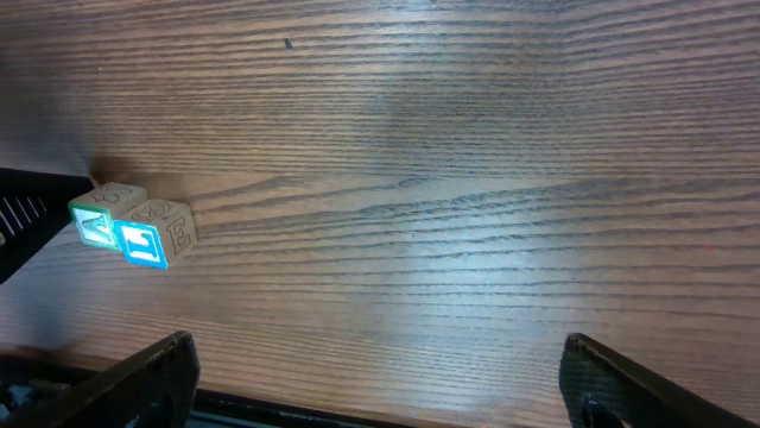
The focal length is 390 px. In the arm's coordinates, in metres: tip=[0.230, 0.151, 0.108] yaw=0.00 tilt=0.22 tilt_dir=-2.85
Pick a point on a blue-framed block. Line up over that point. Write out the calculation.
Blue-framed block: pixel (138, 235)
Spot straight below the gripper: (427, 174)
Gap right in the image ≈ -0.163 m
Gap up in the image ≈ -0.042 m
Image right, in the arm's axes = (cos(yaw), sin(yaw)) = (cos(0.00), sin(0.00)) = (1.000, 0.000)
Image up, in the arm's axes = (-sin(yaw), cos(yaw)) = (0.000, 1.000)
Move = gap right × image right + gap up × image up = -0.163 × (1.000, 0.000) + (-0.042) × (0.000, 1.000) = (-0.163, -0.042) m
Target = tip + move = (0.230, 0.151) + (-0.163, -0.042) = (0.067, 0.109) m
Distance to move = √((-0.163)² + (-0.042)²) = 0.168 m
Already lined up (within 0.02 m)? 0.168 ≥ 0.02, so no
